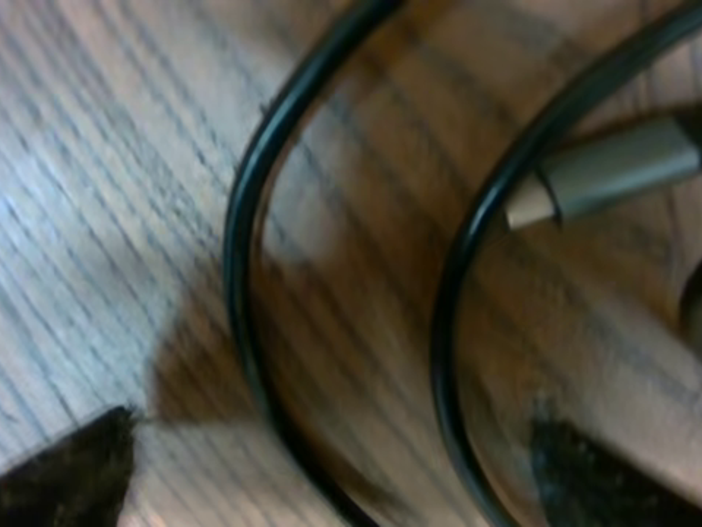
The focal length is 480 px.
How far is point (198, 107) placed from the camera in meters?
0.08

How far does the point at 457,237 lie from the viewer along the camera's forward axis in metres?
0.08

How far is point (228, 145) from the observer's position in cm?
8.3

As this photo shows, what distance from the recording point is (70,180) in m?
0.09

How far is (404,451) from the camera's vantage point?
0.10m

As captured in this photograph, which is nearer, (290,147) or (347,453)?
(290,147)

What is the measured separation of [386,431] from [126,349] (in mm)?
58

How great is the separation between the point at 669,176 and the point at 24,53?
111mm

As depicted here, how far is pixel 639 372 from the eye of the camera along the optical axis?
3.76 inches

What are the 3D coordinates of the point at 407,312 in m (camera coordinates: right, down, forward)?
(0.011, 0.009, 0.092)

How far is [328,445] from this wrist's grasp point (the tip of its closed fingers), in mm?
10

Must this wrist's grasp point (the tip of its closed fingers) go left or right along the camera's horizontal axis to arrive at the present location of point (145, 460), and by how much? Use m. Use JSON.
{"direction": "left", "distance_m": 0.043}

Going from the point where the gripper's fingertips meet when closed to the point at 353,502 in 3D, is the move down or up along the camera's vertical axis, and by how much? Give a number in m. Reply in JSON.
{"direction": "down", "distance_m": 0.021}

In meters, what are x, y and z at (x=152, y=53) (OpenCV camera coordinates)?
(-0.033, -0.035, 0.078)

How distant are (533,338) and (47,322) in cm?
9.9

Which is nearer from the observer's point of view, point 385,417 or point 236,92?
point 236,92

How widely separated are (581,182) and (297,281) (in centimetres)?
5.2

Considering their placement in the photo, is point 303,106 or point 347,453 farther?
point 347,453

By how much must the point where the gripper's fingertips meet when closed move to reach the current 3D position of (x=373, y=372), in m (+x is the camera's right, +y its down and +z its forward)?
(0.009, -0.012, 0.001)

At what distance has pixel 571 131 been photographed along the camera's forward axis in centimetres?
7.9

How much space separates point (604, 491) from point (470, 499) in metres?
0.04

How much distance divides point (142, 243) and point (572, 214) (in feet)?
0.26

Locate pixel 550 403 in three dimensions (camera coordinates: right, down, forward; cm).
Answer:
(4.1, 2.9, 9.8)

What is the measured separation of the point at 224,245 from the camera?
86mm

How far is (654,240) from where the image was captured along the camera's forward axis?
0.09 metres
